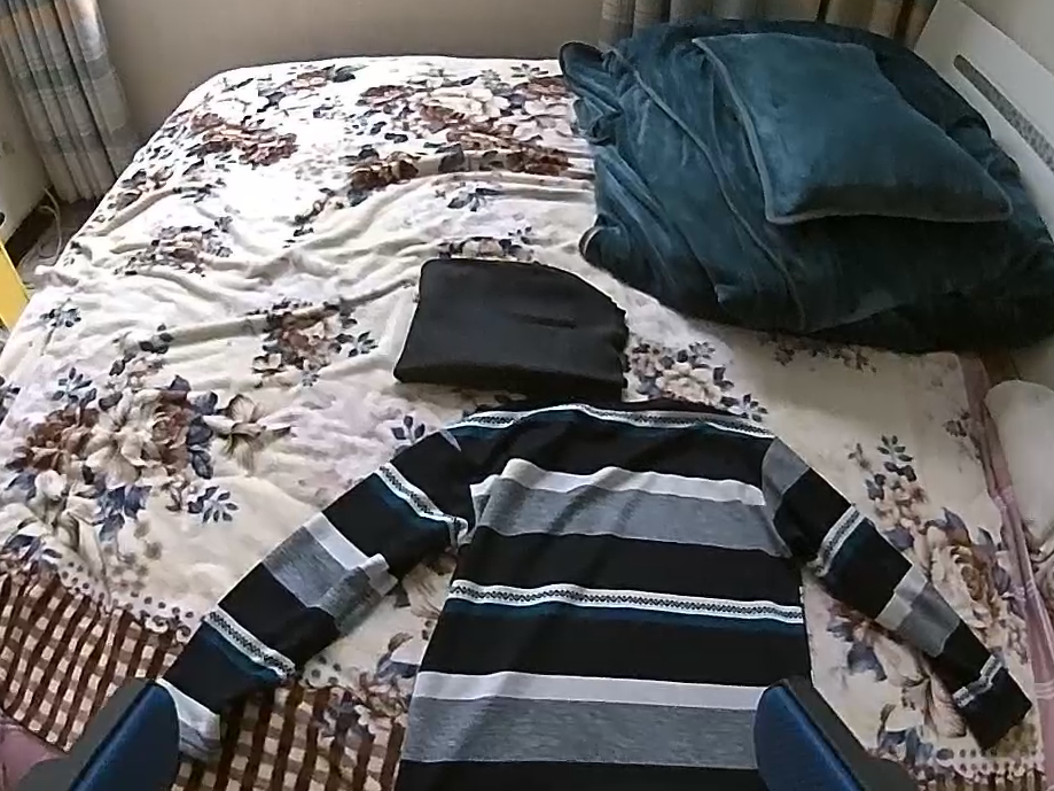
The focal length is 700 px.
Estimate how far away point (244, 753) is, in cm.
64.4
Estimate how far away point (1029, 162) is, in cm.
95.7
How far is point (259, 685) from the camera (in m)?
0.672
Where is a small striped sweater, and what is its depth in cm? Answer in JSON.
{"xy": [618, 620], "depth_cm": 73.0}
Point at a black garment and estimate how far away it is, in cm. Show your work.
Position in the image: (529, 330)
Edges: (415, 314), (624, 344)
Size in the image = √((624 - 415)² + (344 - 314)²) = 211 px
True size ≈ 29.3 cm
Depth = focal length × true size / size in the image = 700 × 29.3 / 211 = 97.2 cm
